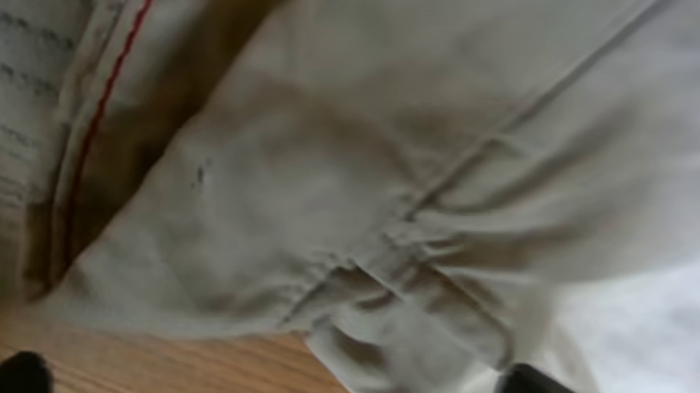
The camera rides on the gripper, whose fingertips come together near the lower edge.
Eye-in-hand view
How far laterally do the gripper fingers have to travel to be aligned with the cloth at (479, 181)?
right 3.3 centimetres
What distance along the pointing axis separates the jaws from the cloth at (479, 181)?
0.7 centimetres
